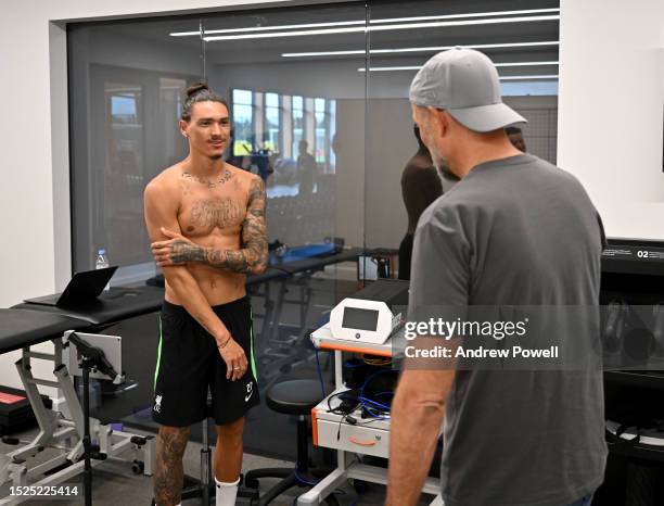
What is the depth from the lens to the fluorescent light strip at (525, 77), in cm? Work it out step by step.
Opposite edges: (500, 78), (558, 76)
Real size across the line of sight ≈ 24.1 cm
Apparent size = √((558 − 500)² + (78 − 76)²) = 58 px
Focal length ≈ 750 px
Distance from the camera = focal length × real size / apparent size = 750 × 24.1 / 58 = 311.6 cm
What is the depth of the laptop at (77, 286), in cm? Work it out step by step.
Opposite edges: (24, 302), (110, 280)
Real size across the line of sight ≈ 37.9 cm
Apparent size = √((110 − 24)² + (302 − 280)²) = 89 px
Distance from the camera = focal length × real size / apparent size = 750 × 37.9 / 89 = 319.4 cm
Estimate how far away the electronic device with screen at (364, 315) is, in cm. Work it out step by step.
Opposite edges: (330, 311), (406, 311)
Real size across the line of sight ≈ 28.3 cm
Apparent size = 406 − 330 = 76 px
Distance from the camera = focal length × real size / apparent size = 750 × 28.3 / 76 = 279.3 cm
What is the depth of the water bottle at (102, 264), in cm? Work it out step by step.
Opposite edges: (102, 248), (104, 289)
Real size across the line of sight ≈ 22.2 cm
Apparent size = √((104 − 102)² + (289 − 248)²) = 41 px
Distance from the camera = focal length × real size / apparent size = 750 × 22.2 / 41 = 406.1 cm
